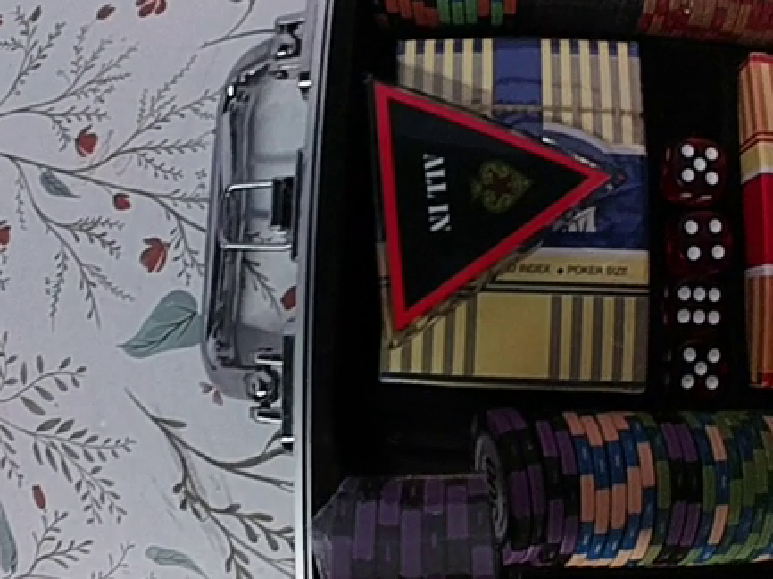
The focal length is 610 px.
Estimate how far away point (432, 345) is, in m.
0.14
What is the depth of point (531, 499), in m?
0.13
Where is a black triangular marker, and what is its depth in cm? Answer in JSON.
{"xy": [473, 188], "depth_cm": 13.6}
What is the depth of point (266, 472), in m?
0.18
